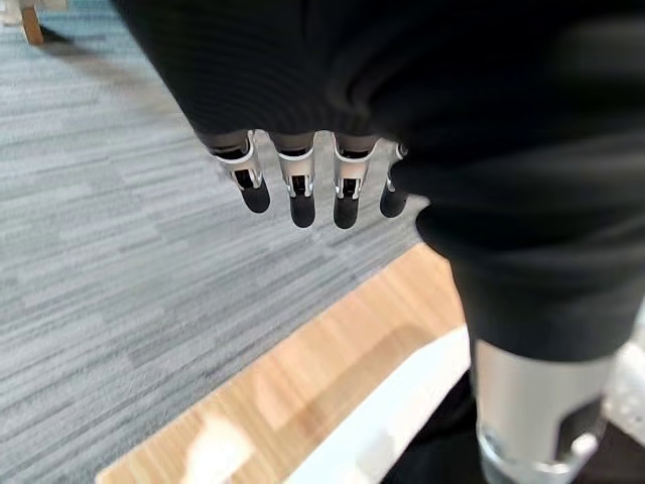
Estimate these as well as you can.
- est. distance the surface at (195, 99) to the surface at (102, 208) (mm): 751
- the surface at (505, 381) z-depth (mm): 65
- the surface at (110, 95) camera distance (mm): 819
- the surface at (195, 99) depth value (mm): 74
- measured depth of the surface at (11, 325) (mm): 514
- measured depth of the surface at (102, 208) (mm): 671
